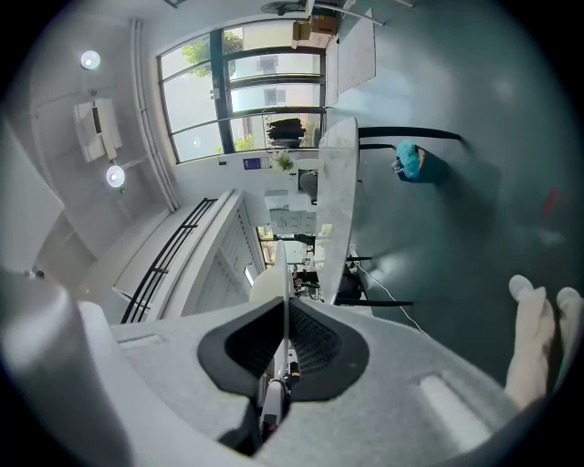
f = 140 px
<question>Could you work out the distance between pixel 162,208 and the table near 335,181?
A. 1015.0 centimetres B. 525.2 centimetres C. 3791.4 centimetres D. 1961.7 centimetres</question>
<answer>B</answer>
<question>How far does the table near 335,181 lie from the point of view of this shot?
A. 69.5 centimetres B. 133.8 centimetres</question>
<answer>A</answer>
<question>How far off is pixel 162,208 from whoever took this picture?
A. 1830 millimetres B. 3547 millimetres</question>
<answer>B</answer>
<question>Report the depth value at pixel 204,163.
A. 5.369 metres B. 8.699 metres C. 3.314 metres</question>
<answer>C</answer>
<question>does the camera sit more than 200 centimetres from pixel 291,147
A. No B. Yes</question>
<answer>B</answer>
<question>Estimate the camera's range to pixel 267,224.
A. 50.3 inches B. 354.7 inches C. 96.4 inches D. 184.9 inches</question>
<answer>D</answer>
